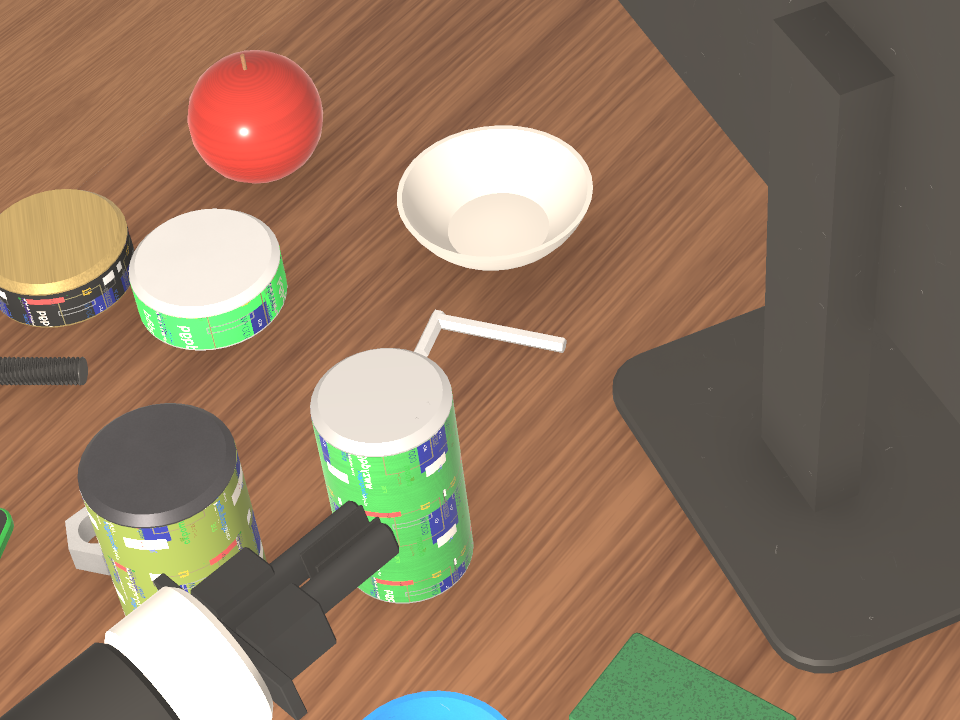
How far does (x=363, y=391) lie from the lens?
3.100 ft

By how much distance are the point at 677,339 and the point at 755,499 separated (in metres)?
0.12

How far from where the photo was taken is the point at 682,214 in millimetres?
1181

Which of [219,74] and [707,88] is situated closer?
[707,88]

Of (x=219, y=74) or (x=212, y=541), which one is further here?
(x=219, y=74)

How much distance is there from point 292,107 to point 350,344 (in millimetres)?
150

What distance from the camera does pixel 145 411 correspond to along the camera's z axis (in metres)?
0.96

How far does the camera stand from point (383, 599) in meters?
1.01

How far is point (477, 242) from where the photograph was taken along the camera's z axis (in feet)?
3.85

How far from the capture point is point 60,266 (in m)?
1.14

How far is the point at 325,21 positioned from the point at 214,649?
60.7 centimetres

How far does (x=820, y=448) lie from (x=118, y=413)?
1.257 feet

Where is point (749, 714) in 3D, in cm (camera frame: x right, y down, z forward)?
(12.1, 15.9, 92.2)

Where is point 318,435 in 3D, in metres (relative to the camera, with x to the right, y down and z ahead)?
(-0.074, 0.035, 0.939)

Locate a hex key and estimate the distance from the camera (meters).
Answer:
(486, 332), 1.123 meters

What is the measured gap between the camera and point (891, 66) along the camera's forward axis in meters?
0.83

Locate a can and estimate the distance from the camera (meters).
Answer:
(208,279), 1.127 meters

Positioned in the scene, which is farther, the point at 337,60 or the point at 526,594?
the point at 337,60

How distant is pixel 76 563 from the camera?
3.411 feet
